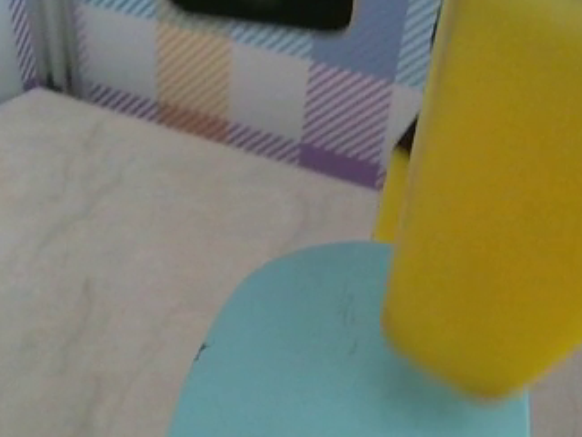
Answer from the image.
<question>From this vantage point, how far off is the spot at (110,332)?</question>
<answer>about 466 mm</answer>
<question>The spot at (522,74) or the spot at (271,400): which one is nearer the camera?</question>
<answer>the spot at (522,74)</answer>
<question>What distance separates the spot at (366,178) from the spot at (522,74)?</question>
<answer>about 699 mm</answer>
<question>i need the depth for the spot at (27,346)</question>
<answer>about 448 mm</answer>
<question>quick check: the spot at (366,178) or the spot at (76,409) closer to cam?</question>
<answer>the spot at (76,409)</answer>
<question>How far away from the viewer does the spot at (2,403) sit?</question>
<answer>about 407 mm</answer>
